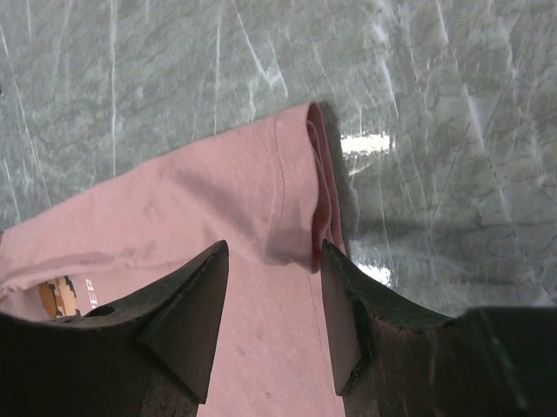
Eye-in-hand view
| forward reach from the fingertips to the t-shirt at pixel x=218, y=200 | 4.5 centimeters |
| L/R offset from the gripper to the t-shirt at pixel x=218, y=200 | 3.2 centimeters left |
